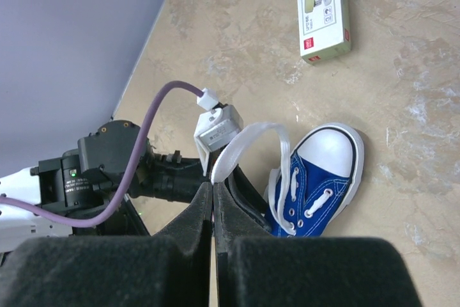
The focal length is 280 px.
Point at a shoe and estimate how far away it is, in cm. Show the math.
Location: (326, 157)
Opposite edges: (272, 229), (358, 134)
Apparent size = √((358 − 272)² + (229 − 134)²) = 128 px
True size ≈ 15.6 cm
Distance from the camera = focal length × true size / apparent size = 280 × 15.6 / 128 = 34.1 cm
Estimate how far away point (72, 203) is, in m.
0.301
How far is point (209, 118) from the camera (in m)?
0.294
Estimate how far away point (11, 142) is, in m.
0.675
